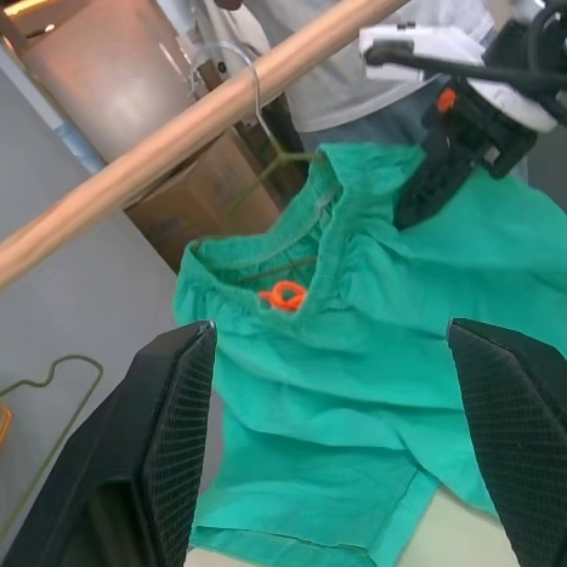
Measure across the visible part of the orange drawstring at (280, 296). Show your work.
True size ≈ 3.6 cm
Opposite edges: (260, 296), (305, 296)
Apparent size = 305 - 260 = 45 px
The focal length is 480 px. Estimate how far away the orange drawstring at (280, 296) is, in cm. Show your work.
Distance = focal length * true size / apparent size = 480 * 3.6 / 45 = 38.4 cm
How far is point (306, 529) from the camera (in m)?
0.362
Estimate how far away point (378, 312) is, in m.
0.348
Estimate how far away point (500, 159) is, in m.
0.284
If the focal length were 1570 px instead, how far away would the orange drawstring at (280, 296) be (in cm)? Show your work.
Distance = focal length * true size / apparent size = 1570 * 3.6 / 45 = 125.6 cm
